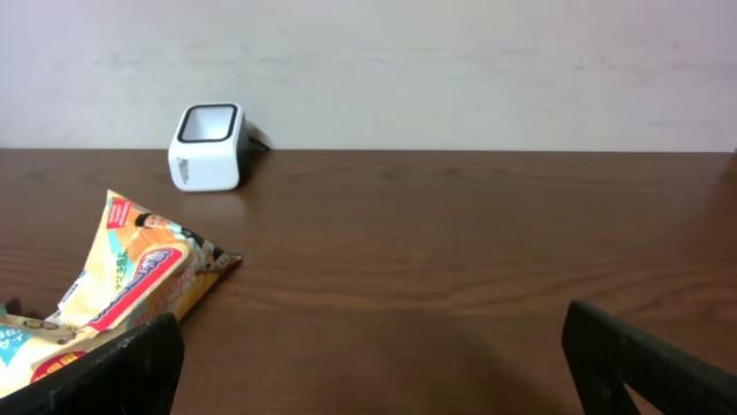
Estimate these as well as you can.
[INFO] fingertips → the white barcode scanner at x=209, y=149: 43 centimeters
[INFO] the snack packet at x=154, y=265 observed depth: 29 centimeters
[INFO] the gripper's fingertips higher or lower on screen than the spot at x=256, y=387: higher
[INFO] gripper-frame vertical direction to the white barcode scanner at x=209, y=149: down
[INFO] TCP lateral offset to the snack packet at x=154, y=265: left 16 centimeters
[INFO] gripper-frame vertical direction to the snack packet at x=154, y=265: down
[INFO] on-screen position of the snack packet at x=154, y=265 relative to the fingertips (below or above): above
